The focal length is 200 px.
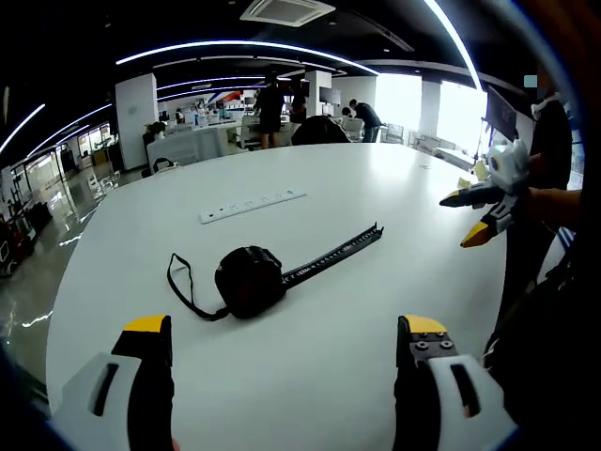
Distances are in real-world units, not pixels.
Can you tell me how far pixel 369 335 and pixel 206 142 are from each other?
3.705ft

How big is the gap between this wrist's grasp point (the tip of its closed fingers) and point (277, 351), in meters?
0.131

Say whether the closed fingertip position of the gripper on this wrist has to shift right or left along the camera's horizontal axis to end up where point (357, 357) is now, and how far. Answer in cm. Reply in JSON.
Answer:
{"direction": "right", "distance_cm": 7.5}

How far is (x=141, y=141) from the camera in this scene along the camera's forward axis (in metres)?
3.454

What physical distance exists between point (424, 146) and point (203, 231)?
230.23 inches

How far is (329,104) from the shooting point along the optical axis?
12.851 feet

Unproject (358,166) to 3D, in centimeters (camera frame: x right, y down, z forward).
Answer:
(29.4, -27.8, 83.6)

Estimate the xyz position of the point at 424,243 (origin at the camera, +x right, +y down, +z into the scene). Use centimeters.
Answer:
(30.0, 3.6, 37.9)

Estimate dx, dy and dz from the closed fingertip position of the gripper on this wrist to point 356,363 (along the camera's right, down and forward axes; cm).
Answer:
(7.3, 10.5, 7.4)

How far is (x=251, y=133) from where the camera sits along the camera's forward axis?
297.6cm

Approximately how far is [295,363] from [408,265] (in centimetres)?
26.8

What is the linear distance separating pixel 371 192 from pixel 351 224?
22.6 centimetres

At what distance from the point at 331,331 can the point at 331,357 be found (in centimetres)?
3.8

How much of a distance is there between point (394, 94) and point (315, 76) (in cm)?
244.8

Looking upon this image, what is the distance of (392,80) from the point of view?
4.085 m

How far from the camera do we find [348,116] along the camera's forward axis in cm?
345.4

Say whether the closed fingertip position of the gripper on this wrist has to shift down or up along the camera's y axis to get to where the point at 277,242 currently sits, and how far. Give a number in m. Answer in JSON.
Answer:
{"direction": "up", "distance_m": 0.030}

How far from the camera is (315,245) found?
1.224ft

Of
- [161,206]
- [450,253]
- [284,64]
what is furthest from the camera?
[284,64]

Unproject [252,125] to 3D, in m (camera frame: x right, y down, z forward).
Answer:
(-0.682, -1.683, 2.895)

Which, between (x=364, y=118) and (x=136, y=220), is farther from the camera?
(x=364, y=118)

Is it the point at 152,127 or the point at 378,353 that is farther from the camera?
the point at 152,127

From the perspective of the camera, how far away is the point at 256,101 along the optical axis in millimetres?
2591

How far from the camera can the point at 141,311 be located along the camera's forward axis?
0.732 feet

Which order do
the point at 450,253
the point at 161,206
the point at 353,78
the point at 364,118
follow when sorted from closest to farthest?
the point at 450,253 → the point at 161,206 → the point at 364,118 → the point at 353,78

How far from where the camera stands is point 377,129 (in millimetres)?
3637

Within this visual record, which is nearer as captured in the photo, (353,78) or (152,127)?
(152,127)
